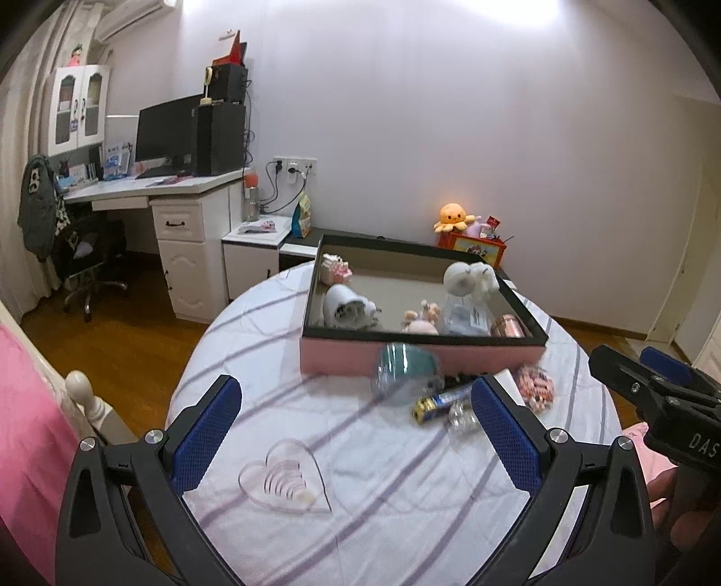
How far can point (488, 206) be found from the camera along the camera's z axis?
1.381 m

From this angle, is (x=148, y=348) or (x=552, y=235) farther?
(x=552, y=235)

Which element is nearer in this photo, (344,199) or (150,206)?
(150,206)

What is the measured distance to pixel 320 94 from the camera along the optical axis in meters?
1.154

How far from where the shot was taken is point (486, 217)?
141.5 centimetres

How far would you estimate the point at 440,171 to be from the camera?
4.324ft

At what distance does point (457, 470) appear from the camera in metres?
0.186

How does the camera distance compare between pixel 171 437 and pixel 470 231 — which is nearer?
pixel 171 437

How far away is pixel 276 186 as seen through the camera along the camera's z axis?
4.665 ft

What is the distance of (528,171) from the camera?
48.70 inches

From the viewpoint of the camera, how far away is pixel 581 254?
1424 millimetres

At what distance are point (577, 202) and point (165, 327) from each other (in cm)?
254.8

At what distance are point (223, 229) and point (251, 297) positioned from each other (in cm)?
103.5

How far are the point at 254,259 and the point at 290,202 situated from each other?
0.424 metres

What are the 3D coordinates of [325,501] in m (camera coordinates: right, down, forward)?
(-0.020, 0.144, 0.157)

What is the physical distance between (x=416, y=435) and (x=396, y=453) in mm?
27

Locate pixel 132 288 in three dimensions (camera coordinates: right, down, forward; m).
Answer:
(-1.527, -0.060, 1.470)
